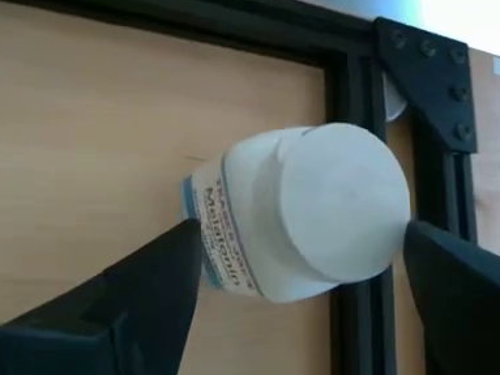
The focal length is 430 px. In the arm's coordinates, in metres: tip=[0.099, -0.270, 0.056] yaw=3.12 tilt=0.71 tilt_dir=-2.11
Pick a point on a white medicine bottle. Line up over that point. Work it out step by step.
White medicine bottle: pixel (295, 229)
Spot straight below the gripper: (306, 249)
Offset right in the image ≈ -0.007 m
Offset up in the image ≈ 0.004 m
Image right, in the arm's axes = (cos(yaw), sin(yaw)) = (cos(3.12), sin(3.12)) = (-1.000, 0.022)
Image up, in the arm's axes = (-sin(yaw), cos(yaw)) = (-0.022, -1.000)
Move = offset right × image right + offset up × image up = -0.007 × (-1.000, 0.022) + 0.004 × (-0.022, -1.000) = (0.007, -0.004) m
New position = tip + move = (0.099, -0.270) + (0.007, -0.004) = (0.106, -0.274) m
Distance to move = √(0.007² + (-0.004)²) = 0.008 m
Already lined up (within 0.02 m)? 0.008 < 0.02, so yes
